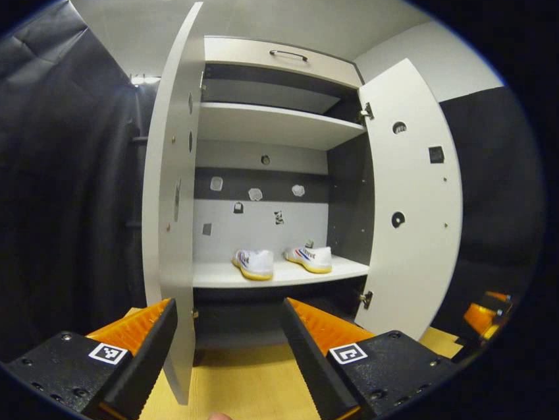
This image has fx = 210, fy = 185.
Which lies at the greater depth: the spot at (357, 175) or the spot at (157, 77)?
The spot at (157, 77)
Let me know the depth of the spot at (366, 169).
About 54.2 cm
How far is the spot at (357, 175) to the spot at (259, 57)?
About 45.0 cm
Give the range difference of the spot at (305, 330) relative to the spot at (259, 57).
About -29.8 cm
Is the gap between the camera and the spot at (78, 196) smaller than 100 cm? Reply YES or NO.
YES
